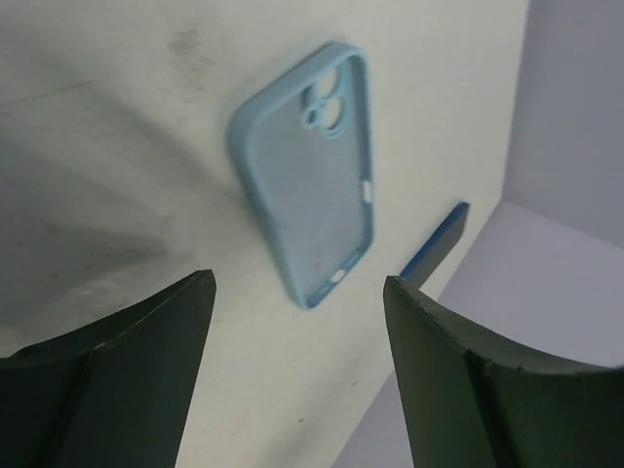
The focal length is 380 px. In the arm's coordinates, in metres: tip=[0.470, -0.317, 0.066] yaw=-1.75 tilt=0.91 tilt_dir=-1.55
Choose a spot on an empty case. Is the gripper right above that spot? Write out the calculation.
Empty case: pixel (307, 209)
Spot straight below the gripper: (222, 235)
Gap right in the image ≈ 0.056 m
Gap up in the image ≈ -0.017 m, after correcting for the viewing angle (in raw pixels, the point is above the landing spot)
Image right, in the arm's axes = (cos(yaw), sin(yaw)) = (cos(-1.75), sin(-1.75)) = (-0.178, -0.984)
Image up, in the arm's axes = (-sin(yaw), cos(yaw)) = (0.984, -0.178)
Move = gap right × image right + gap up × image up = 0.056 × (-0.178, -0.984) + (-0.017) × (0.984, -0.178) = (-0.027, -0.052) m
Target = tip + move = (0.470, -0.317) + (-0.027, -0.052) = (0.443, -0.369) m
Length of the move = √((-0.027)² + (-0.052)²) = 0.059 m
Lined up (within 0.02 m)? 0.059 ≥ 0.02, so no
